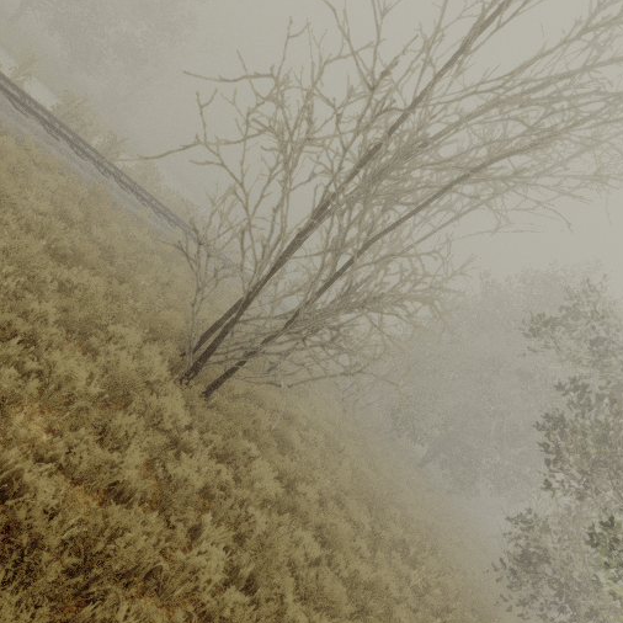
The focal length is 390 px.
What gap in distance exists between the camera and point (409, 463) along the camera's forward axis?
77.2 feet

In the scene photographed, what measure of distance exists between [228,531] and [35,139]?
38.2 ft

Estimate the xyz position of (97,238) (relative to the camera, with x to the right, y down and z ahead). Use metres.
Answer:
(-5.24, -1.78, 10.16)

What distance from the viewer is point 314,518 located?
6.84 meters

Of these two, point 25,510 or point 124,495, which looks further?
point 124,495

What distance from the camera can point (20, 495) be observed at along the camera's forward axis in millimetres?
3500

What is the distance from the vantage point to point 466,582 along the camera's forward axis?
12576 mm

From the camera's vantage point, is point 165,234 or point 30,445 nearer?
point 30,445

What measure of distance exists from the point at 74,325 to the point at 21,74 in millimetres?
15503

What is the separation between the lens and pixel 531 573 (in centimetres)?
1097

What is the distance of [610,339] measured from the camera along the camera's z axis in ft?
32.7

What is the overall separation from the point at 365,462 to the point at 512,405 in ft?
52.3

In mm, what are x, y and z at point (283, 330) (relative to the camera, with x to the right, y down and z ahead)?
(-540, 402, 7965)

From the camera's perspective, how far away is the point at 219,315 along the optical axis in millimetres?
12706

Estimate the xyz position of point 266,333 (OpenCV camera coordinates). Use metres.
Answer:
(-0.84, 0.43, 7.54)

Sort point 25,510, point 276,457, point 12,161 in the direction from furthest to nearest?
1. point 12,161
2. point 276,457
3. point 25,510

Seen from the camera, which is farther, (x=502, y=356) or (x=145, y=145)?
(x=145, y=145)

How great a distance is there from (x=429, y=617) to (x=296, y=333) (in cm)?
645

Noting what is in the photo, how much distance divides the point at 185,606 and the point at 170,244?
5.55 meters

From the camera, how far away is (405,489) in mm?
17151

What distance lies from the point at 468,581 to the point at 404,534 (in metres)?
5.16

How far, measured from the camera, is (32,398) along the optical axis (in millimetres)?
4752

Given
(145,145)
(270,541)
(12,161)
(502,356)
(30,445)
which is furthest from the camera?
(145,145)
